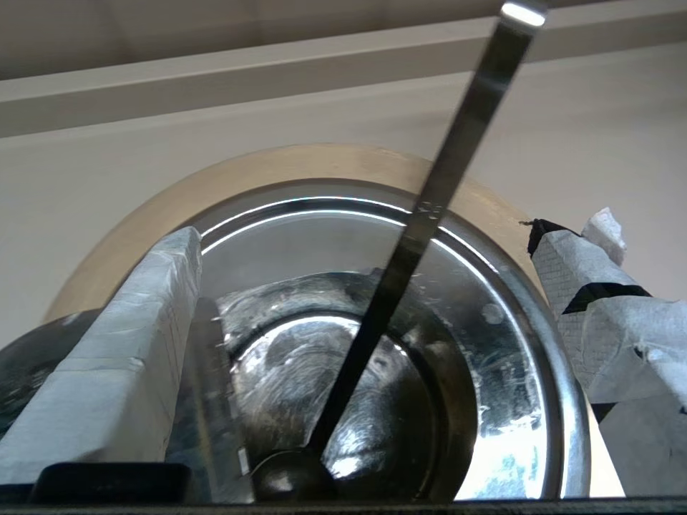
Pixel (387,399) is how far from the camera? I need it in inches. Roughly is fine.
9 in.
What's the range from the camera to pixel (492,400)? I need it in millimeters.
218 mm.
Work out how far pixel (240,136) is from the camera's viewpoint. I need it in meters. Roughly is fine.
0.27 m.
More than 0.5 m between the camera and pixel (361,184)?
No.
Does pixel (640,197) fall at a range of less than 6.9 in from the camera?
No.
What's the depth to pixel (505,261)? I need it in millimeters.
244 mm.
